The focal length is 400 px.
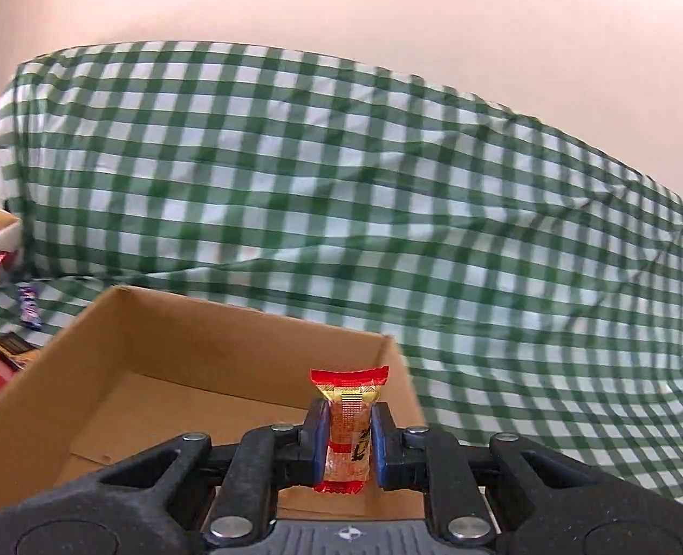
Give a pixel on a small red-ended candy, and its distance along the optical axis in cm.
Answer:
(348,429), 13.2 cm

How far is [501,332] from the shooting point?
2.078ft

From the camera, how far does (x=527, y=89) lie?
69.9 centimetres

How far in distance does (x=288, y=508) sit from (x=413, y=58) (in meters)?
0.737

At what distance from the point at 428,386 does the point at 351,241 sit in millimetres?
233

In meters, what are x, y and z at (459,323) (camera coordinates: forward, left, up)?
(0.634, -0.193, -0.073)

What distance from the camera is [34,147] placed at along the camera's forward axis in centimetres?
49.0

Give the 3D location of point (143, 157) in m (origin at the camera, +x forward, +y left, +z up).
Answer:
(0.534, 0.296, 0.186)

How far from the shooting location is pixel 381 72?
601 mm

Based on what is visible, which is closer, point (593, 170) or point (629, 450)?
point (629, 450)

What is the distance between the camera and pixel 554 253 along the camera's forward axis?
64.2 centimetres

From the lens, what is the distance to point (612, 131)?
728 millimetres

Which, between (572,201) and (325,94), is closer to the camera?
(325,94)

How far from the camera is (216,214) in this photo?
1.819 ft

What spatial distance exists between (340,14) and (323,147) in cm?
31.0

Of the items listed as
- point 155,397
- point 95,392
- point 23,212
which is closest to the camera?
point 95,392

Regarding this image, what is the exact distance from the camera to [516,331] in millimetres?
634

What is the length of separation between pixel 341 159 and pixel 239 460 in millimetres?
548
